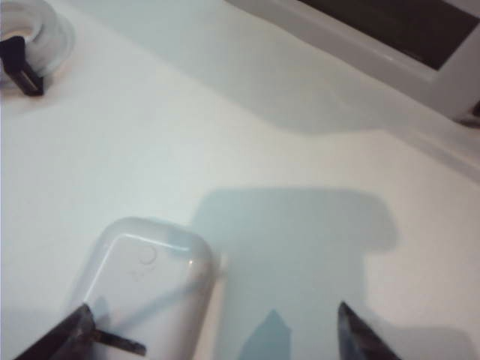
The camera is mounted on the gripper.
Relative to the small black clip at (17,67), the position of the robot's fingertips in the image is lower.
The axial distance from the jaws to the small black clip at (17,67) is 3.3 inches.
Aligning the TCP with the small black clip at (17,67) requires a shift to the left.
